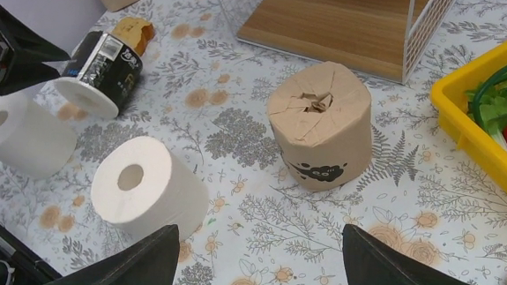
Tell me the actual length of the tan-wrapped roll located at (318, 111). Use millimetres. The longest measurement of the tan-wrapped roll located at (318, 111) is around 139mm.
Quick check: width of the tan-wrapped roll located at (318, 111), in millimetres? A gripper closing on the tan-wrapped roll located at (318, 111) needs an opening of about 98mm.
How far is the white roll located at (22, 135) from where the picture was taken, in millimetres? From the lens, the white roll located at (22, 135) is about 517mm away.
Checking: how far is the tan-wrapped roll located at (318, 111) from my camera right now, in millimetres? The range from the camera to the tan-wrapped roll located at (318, 111) is 367mm.
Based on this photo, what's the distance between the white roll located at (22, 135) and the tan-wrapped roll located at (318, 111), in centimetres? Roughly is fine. Taking depth into account, the white roll located at (22, 135) and the tan-wrapped roll located at (318, 111) are 45cm apart.
